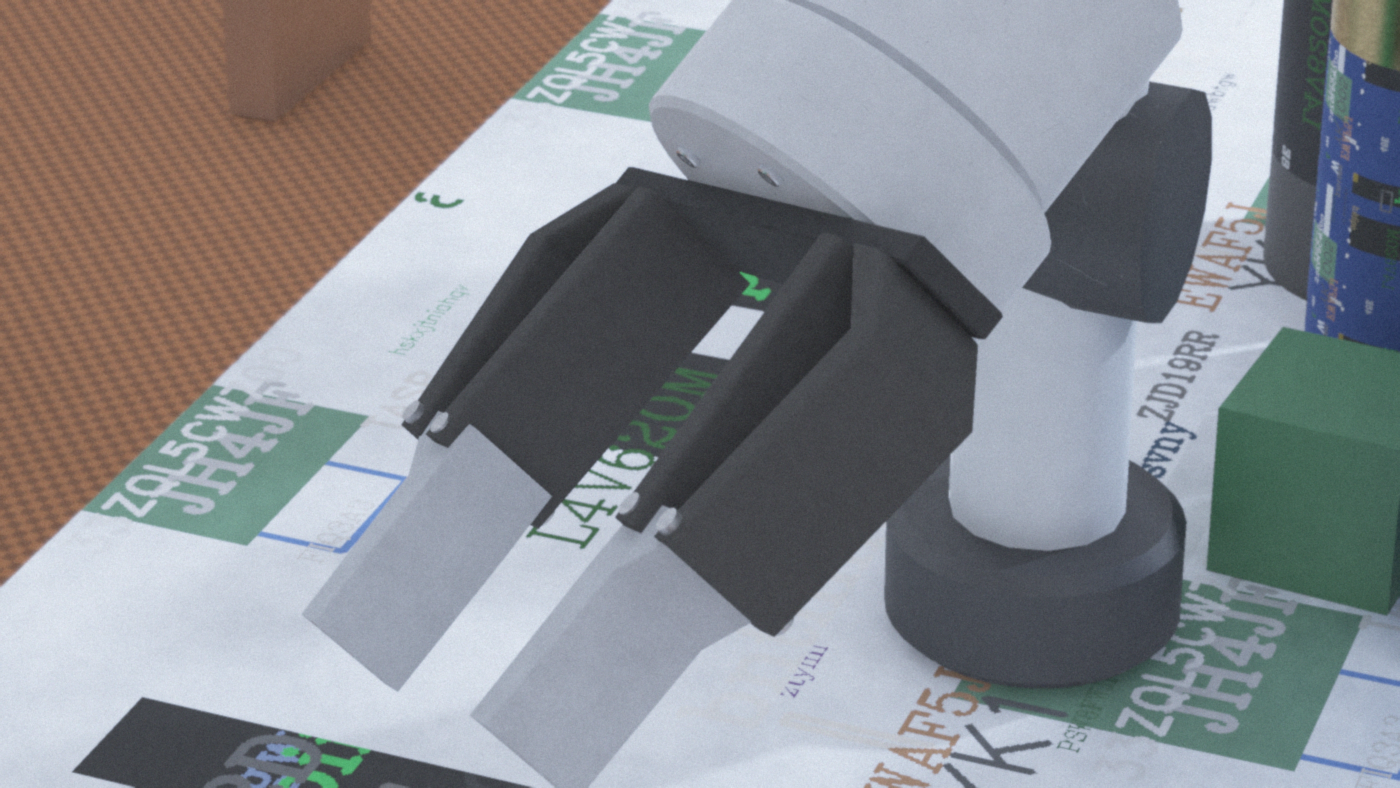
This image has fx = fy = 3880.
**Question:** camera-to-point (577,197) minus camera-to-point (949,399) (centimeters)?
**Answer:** 63.9 centimetres

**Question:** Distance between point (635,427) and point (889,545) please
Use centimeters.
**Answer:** 13.3 centimetres

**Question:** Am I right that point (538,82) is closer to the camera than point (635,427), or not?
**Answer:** no

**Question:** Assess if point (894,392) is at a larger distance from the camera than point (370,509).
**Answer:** no

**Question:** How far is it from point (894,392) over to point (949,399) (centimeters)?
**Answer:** 1.1 centimetres

